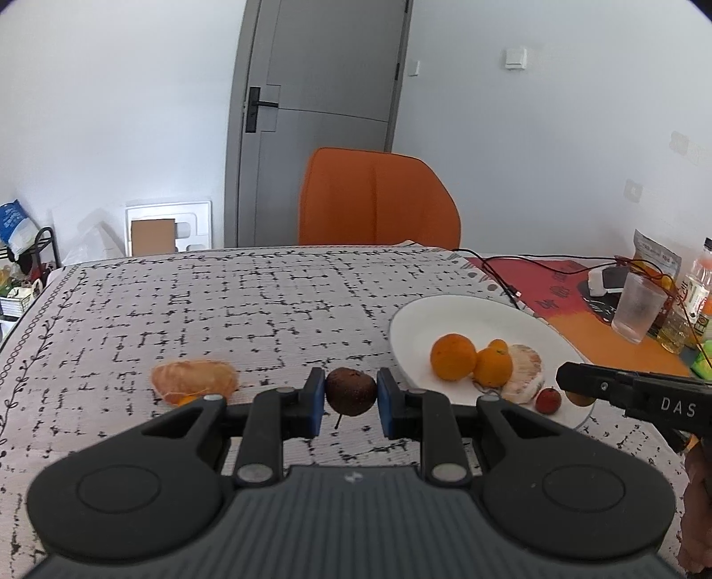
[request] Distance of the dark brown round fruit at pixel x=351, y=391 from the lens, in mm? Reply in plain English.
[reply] Relative to the camera, the dark brown round fruit at pixel x=351, y=391 sits at a depth of 129 mm.
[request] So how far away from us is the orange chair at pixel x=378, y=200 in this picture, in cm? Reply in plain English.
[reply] The distance from the camera to the orange chair at pixel x=378, y=200 is 84.9 cm.
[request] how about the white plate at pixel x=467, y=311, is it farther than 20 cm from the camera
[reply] yes
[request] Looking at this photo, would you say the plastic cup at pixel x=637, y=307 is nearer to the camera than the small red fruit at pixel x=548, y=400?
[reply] no
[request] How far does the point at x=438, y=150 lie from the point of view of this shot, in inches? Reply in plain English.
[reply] The camera is separated from the point at x=438, y=150 by 53.4 in.
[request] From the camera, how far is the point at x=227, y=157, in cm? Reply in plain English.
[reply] The camera sees the point at x=227, y=157 at a depth of 142.9 cm.
